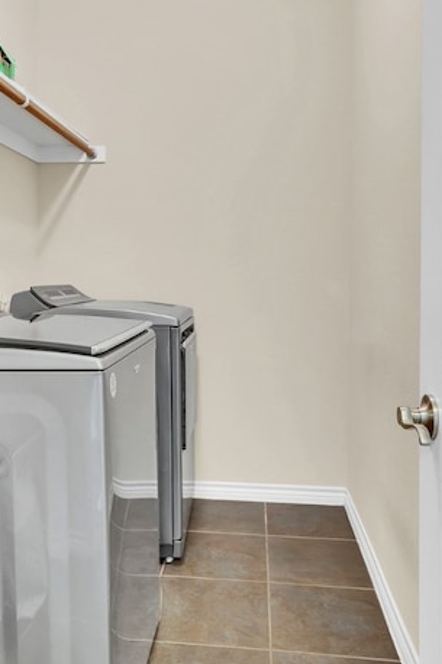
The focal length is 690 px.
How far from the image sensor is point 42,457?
4.63ft

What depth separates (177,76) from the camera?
11.0ft

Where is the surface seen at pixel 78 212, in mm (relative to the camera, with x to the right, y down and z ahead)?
(-722, -608, 3428)

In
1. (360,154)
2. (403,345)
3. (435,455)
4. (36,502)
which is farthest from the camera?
(360,154)

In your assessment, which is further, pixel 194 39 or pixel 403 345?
pixel 194 39

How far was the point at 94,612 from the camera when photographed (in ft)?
4.73

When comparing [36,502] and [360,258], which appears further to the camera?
[360,258]

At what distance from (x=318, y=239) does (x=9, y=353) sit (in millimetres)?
2210

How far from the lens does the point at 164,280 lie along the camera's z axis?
11.3 ft

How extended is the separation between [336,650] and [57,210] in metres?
2.32

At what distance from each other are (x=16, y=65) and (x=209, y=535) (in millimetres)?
2267

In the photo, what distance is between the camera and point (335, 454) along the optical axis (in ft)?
11.3

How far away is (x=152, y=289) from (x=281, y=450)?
100 centimetres

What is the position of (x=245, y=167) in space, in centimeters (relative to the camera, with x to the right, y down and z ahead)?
(11, -80, 337)

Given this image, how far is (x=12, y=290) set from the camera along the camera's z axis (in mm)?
3071

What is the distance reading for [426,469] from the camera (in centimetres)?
109

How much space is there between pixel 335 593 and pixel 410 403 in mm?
836

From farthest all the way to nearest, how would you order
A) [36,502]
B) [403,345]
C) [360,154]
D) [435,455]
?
[360,154]
[403,345]
[36,502]
[435,455]

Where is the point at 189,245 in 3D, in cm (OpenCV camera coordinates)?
(-16, -43, 341)

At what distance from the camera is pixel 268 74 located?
3.33 m

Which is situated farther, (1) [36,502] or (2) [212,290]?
(2) [212,290]

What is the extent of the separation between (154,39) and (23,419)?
253 centimetres

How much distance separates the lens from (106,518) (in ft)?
4.69
